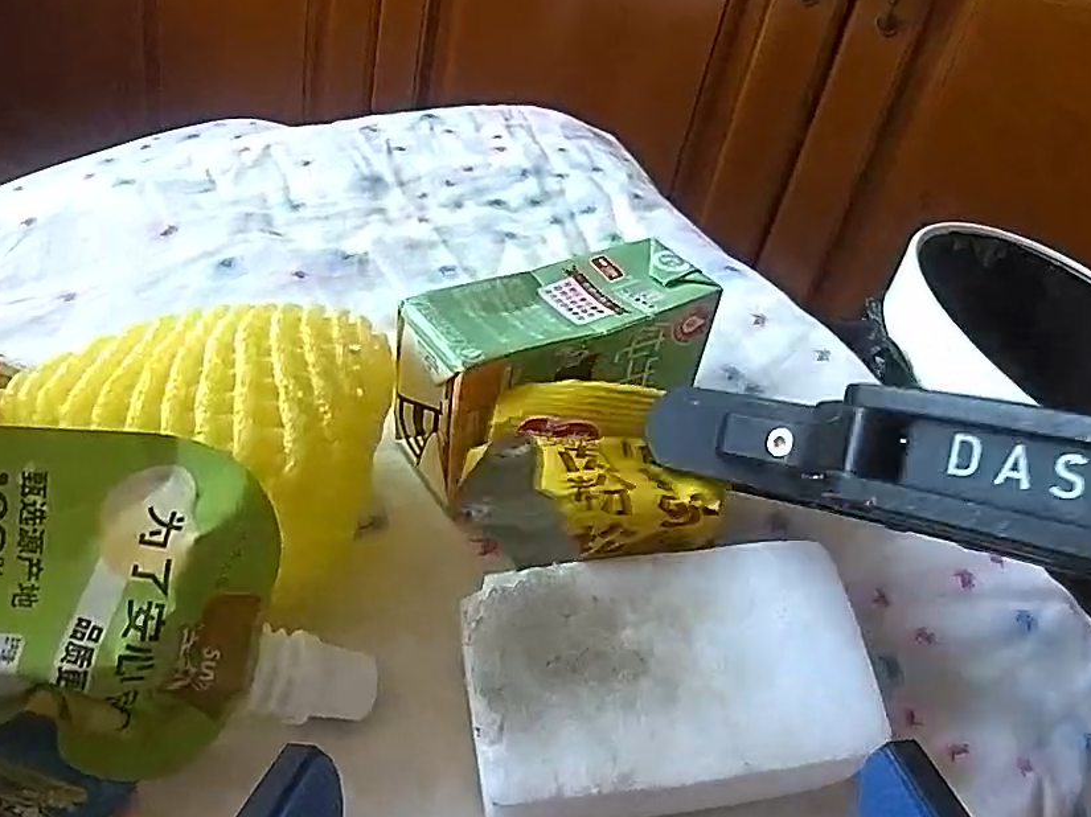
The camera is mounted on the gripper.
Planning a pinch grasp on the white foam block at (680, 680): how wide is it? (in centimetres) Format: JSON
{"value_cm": 5.1}
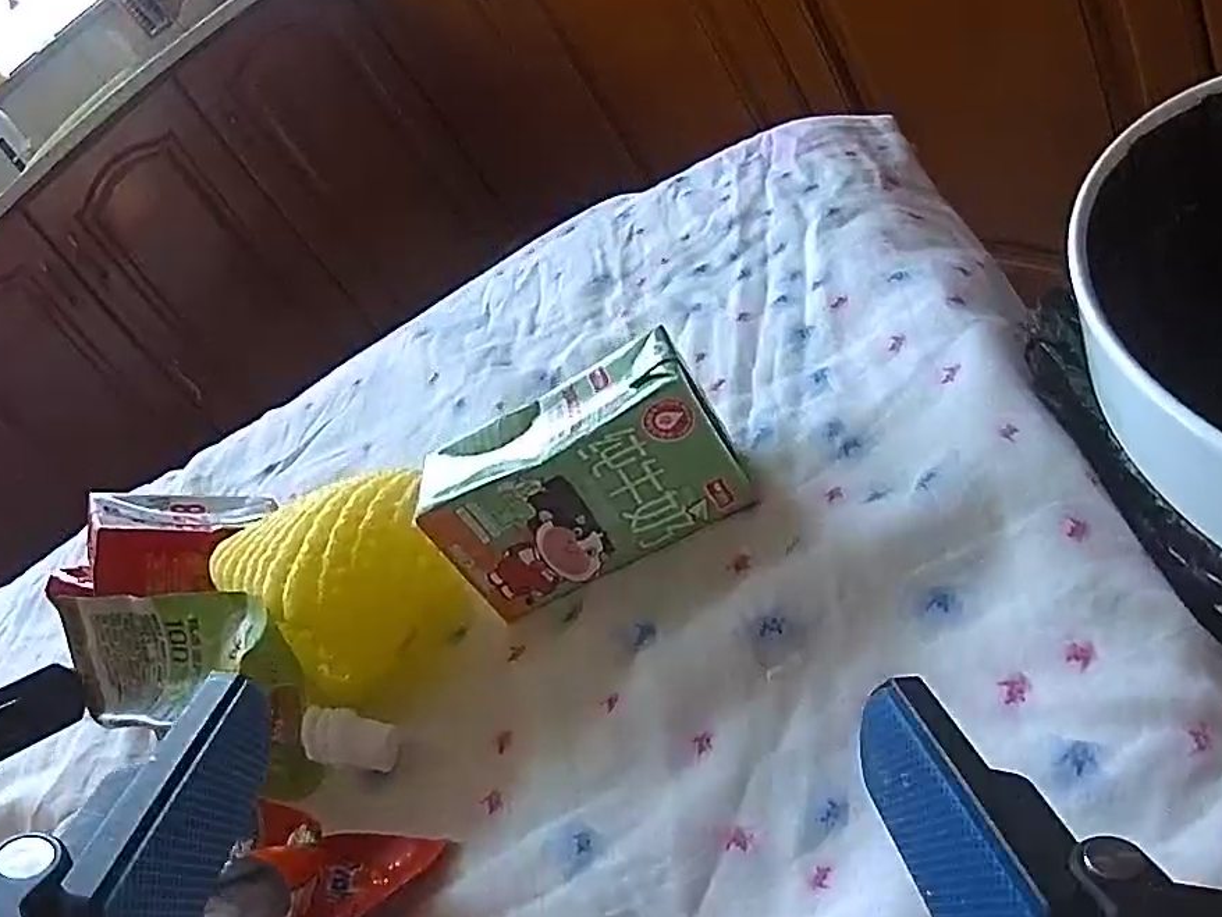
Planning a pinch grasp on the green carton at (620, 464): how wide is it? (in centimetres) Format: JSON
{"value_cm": 5.0}
